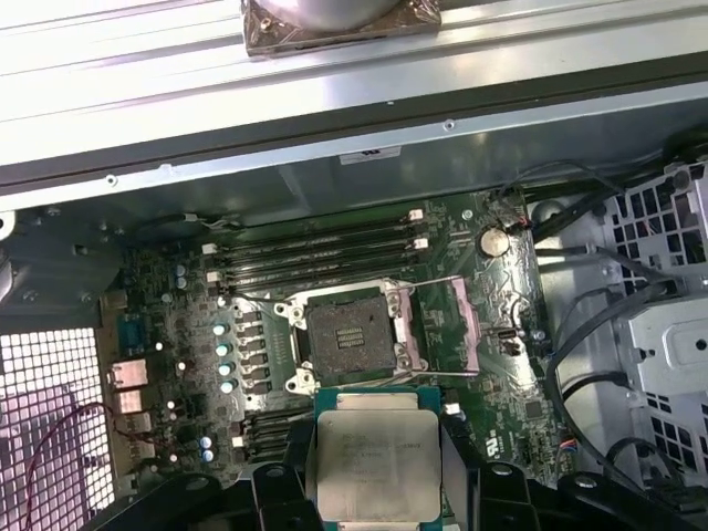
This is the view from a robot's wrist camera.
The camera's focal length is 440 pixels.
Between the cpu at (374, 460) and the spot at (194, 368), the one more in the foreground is the cpu at (374, 460).
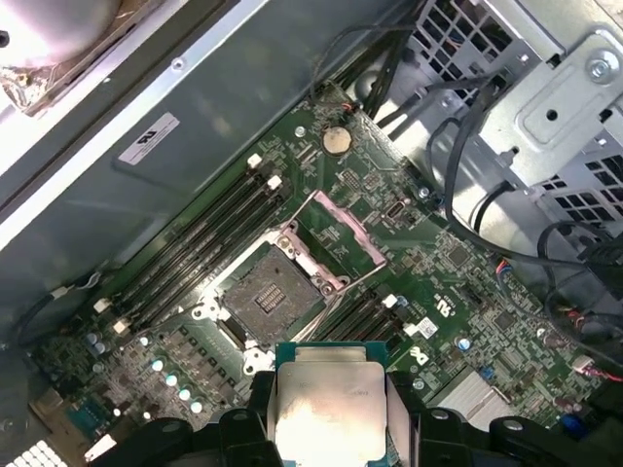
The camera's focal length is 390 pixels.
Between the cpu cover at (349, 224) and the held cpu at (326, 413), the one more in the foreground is the held cpu.
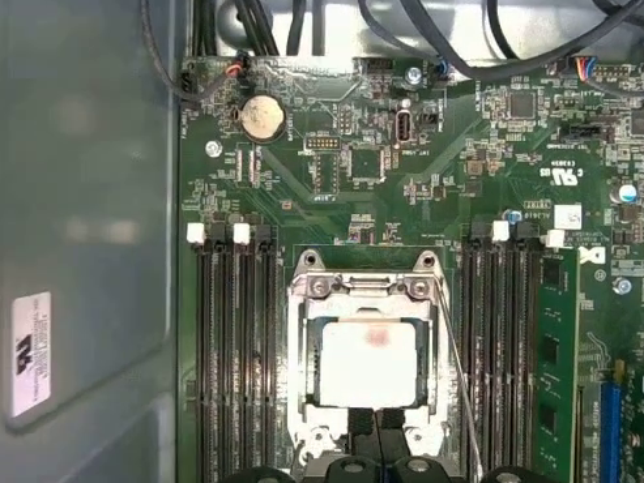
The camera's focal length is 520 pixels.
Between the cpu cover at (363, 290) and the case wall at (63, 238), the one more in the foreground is the case wall.
